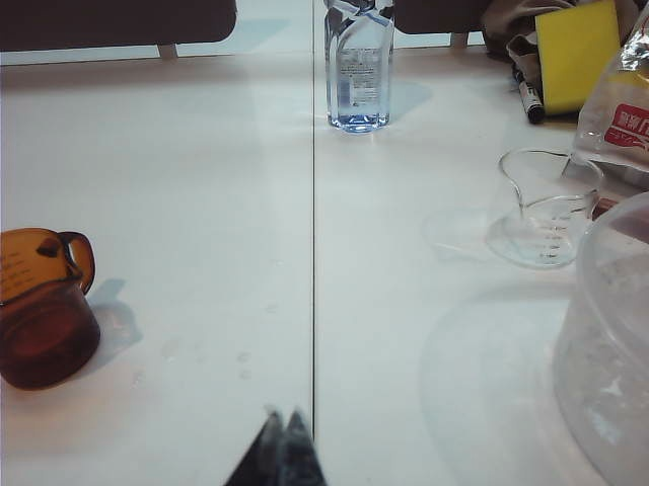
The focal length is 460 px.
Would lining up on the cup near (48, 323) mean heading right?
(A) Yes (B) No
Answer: B
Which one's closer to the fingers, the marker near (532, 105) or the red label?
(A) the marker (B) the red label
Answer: B
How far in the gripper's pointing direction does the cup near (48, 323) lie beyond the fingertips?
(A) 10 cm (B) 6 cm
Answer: A
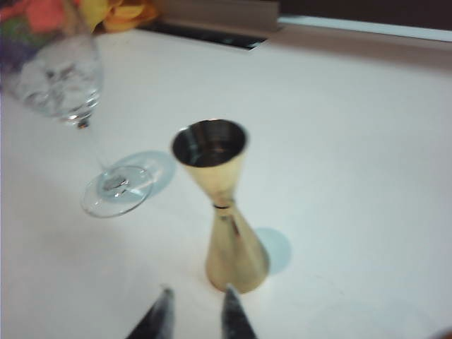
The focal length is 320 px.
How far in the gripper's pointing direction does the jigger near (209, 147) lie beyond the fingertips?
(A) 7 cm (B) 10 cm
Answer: B
